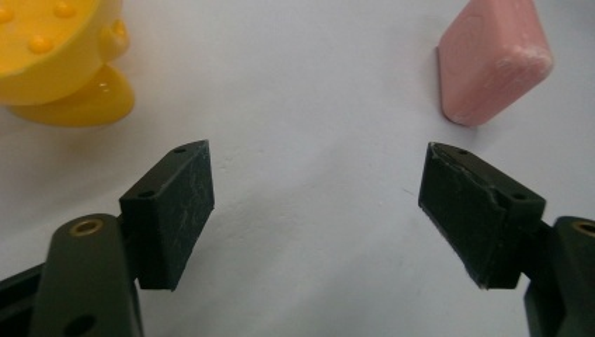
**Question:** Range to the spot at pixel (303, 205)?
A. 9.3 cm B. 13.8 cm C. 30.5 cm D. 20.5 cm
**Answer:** B

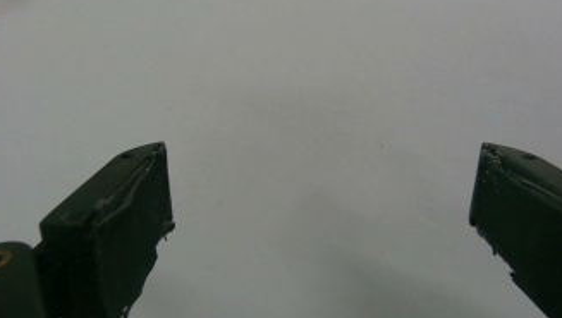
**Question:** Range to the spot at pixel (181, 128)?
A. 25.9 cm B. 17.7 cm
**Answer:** B

